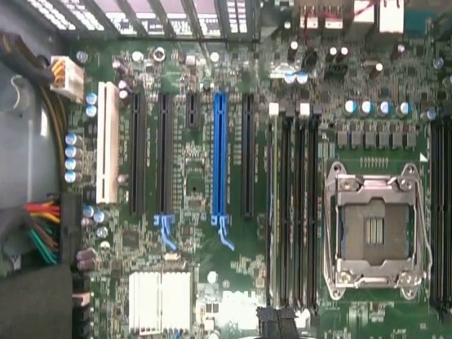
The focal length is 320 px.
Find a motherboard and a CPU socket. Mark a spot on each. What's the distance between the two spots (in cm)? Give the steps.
Motherboard: pixel (302, 170), depth ≈ 24.3 cm
CPU socket: pixel (374, 244), depth ≈ 24.2 cm
Difference in the image plane ≈ 7.7 cm
Depth difference = 24.3 − 24.2 = 0.1 cm
Straight-line distance = √(difference in the image plane² + depth difference²) = √(7.7² + 0.1²) = 7.7 cm
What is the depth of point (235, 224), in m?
0.243
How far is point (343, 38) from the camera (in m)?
0.244
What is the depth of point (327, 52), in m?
0.245
